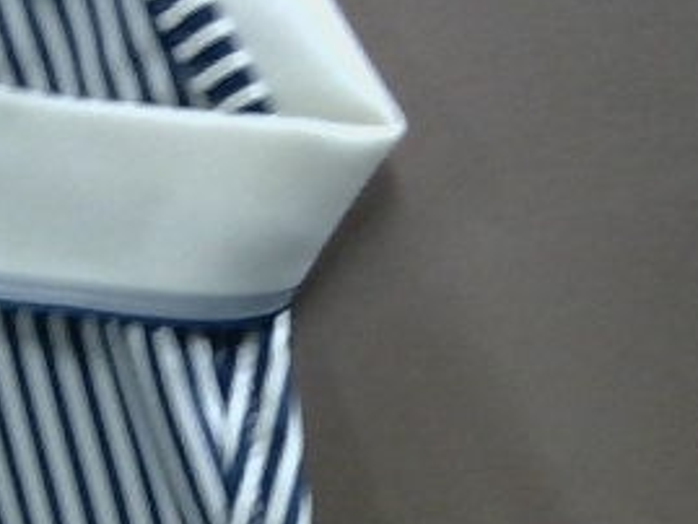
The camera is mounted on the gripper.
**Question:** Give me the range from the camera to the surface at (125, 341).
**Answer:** 8.9 inches

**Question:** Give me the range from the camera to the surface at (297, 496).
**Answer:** 8.7 inches

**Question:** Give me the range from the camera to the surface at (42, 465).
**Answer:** 8.7 inches

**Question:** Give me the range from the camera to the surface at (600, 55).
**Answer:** 9.4 inches

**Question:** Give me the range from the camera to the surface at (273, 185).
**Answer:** 8.8 inches

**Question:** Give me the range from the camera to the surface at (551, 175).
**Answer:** 9.3 inches

